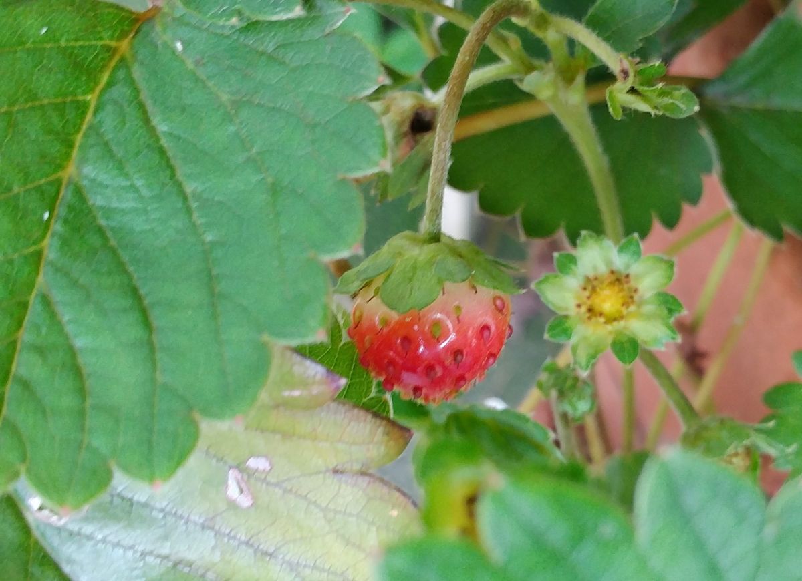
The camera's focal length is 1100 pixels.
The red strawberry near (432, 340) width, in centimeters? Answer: 1.8 cm.
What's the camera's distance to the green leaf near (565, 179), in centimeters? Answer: 17.4 cm.
